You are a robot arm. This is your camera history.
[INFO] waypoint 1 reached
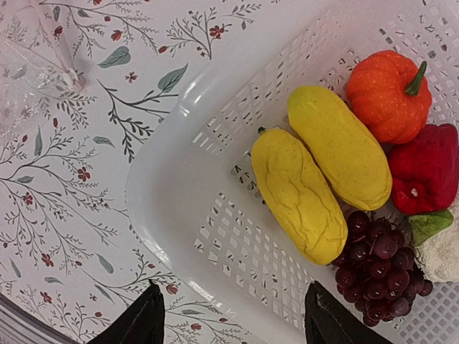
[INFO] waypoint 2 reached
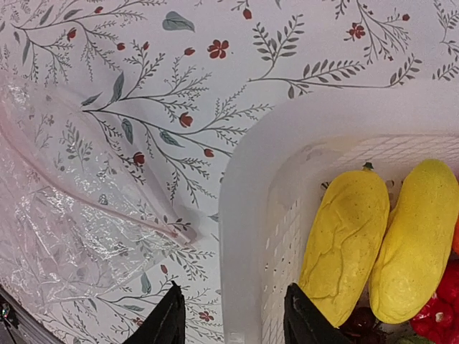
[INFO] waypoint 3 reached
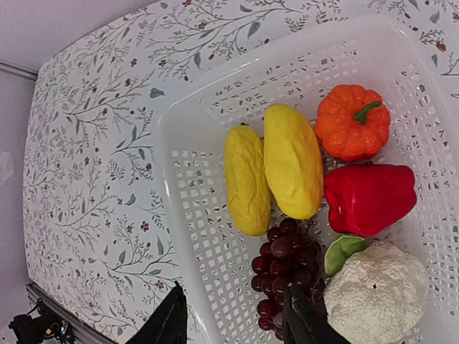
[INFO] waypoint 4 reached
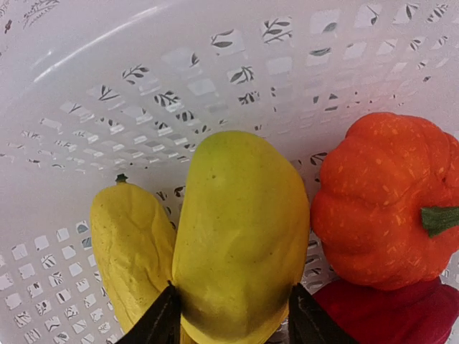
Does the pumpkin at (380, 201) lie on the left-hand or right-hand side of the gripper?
Right
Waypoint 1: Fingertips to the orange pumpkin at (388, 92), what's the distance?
16.8 cm
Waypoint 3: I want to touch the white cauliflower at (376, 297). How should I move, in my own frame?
Right 12.5 cm, down 8.1 cm, forward 4.0 cm
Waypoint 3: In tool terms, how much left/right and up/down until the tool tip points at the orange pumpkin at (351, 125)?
Right 11.1 cm, up 3.7 cm
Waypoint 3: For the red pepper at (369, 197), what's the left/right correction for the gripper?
Right 11.8 cm
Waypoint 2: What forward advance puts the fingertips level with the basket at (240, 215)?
8.9 cm
